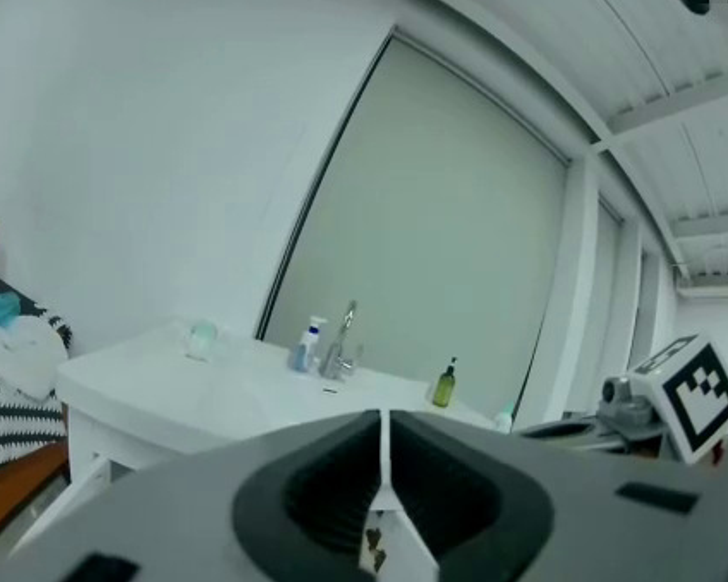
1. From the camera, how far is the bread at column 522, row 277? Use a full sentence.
I'd need a view that shows the bread, and this one doesn't.
2. Does this frame include the sink?
Yep
